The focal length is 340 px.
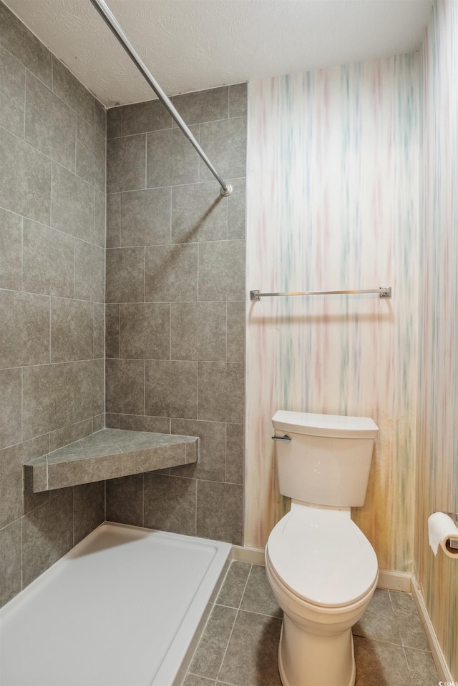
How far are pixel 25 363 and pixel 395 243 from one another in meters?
1.79

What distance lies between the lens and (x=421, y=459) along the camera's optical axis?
1.55 metres

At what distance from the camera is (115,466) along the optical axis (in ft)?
5.41

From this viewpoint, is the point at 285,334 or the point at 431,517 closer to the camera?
the point at 431,517

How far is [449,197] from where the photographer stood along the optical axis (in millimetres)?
1244

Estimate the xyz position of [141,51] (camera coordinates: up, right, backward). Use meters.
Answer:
(1.39, -0.42, -1.63)

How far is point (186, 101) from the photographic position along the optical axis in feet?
6.19

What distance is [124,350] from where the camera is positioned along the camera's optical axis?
2.01 metres

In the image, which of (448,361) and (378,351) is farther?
(378,351)

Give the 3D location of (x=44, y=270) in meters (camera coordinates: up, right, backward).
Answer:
(0.34, -0.86, -1.60)

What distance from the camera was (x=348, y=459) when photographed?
1524 mm

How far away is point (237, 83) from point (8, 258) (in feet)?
4.78

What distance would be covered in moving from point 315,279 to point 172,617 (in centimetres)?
162

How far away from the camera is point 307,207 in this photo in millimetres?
1731

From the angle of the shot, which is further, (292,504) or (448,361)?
(292,504)

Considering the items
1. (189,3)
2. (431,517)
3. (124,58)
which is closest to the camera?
(431,517)

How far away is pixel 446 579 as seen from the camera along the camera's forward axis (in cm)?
123

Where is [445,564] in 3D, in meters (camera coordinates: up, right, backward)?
(-0.80, 0.79, -1.24)

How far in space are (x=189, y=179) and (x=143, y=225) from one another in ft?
1.20

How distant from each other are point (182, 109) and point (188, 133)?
73 centimetres

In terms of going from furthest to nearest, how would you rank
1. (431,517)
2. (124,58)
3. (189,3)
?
(124,58)
(189,3)
(431,517)

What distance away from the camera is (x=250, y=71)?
172 centimetres

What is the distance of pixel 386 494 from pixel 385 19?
6.93ft
